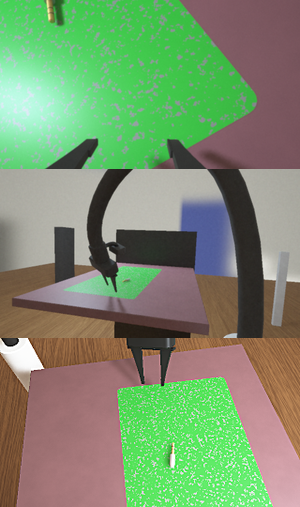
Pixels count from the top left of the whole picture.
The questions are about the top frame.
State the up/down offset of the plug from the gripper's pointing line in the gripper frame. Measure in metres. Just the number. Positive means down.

-0.120

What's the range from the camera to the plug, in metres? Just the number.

0.227

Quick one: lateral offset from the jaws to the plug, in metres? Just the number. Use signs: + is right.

-0.098

